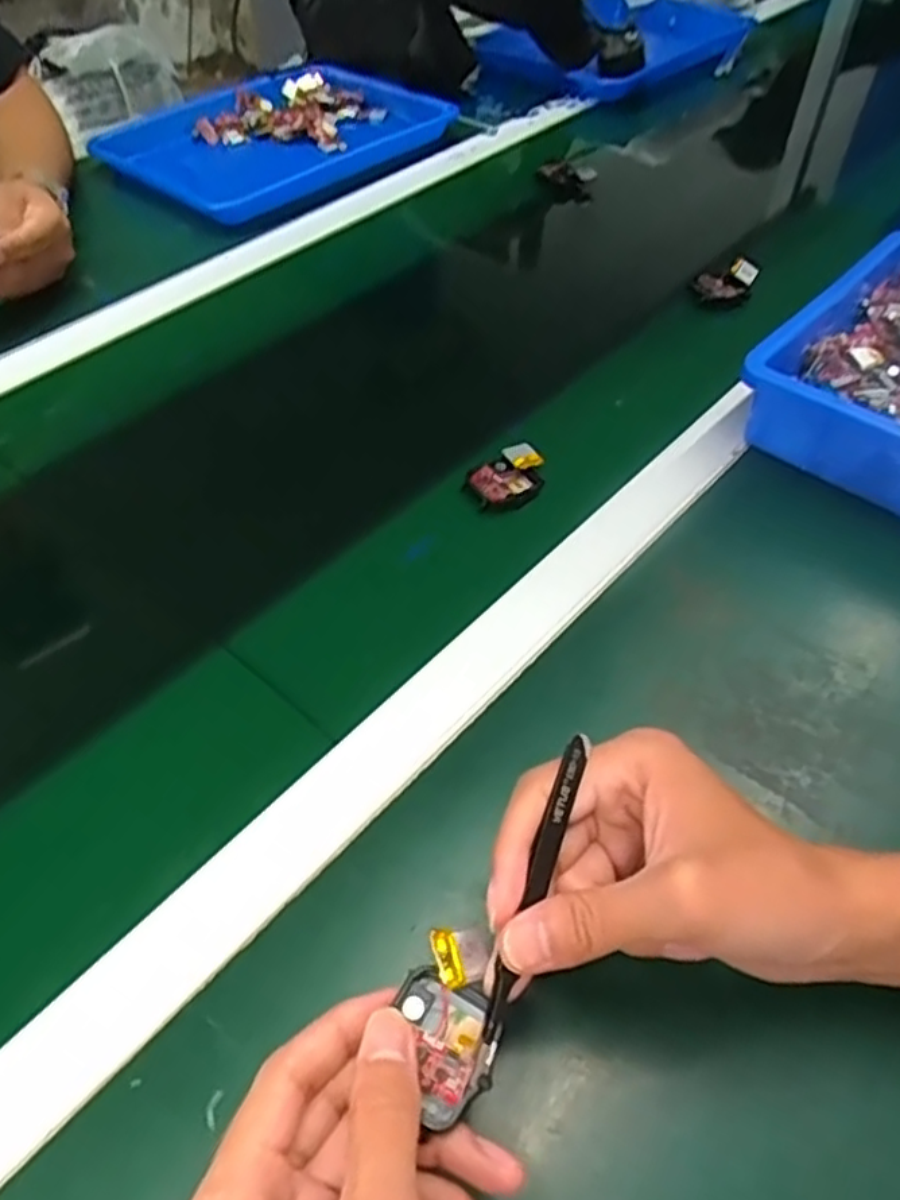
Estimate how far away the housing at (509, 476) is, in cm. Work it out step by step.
Endpoints: (477, 501), (543, 457)
True size ≈ 5.2 cm
Size in pixels = √((543 - 477)² + (501 - 457)²) = 79 px
Focal length ≈ 820 px
Depth = focal length · true size / size in pixels = 820 · 5.2 / 79 = 54.0 cm
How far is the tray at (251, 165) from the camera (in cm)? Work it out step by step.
Endpoints: (90, 154), (457, 106)
True size ≈ 39.8 cm
Size in pixels = √((457 - 90)² + (154 - 106)²) = 370 px
Depth = focal length · true size / size in pixels = 820 · 39.8 / 370 = 88.2 cm
